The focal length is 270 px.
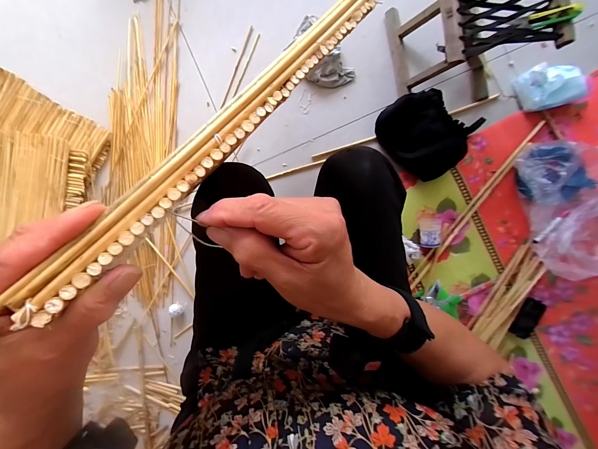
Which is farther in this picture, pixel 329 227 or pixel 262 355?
pixel 262 355

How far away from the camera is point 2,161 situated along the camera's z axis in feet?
2.434

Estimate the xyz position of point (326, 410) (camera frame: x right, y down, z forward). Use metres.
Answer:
(0.025, 0.167, 0.246)

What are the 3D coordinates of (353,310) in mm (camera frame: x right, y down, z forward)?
(42, 66, 210)

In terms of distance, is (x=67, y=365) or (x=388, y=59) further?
(x=388, y=59)

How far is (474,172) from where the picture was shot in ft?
2.522

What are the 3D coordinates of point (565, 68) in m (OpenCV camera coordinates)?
(0.650, -0.380, 0.669)

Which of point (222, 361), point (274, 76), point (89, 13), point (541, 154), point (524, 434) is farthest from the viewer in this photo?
point (89, 13)

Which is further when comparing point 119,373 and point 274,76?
point 119,373

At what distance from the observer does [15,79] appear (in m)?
0.764

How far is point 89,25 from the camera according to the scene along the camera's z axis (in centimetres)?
75.2

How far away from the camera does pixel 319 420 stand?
0.239 metres

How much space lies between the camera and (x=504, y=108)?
2.395ft

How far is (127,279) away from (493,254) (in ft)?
3.096

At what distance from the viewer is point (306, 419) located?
23.8 centimetres

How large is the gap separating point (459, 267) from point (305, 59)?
799mm

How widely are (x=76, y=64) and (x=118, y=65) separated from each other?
110 mm

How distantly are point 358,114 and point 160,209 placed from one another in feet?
2.357

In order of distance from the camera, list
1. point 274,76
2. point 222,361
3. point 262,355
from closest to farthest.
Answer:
1. point 274,76
2. point 262,355
3. point 222,361

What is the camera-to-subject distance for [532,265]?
2.602ft

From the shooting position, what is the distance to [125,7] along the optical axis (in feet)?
2.489

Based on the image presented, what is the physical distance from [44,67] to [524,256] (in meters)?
1.477

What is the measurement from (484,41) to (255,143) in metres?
0.559
